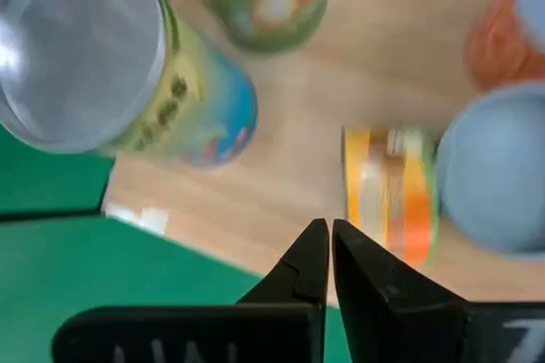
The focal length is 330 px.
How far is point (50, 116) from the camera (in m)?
0.11
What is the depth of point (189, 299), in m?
0.24
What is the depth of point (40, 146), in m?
0.10
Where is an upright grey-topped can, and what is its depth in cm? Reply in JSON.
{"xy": [530, 164], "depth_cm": 12.5}
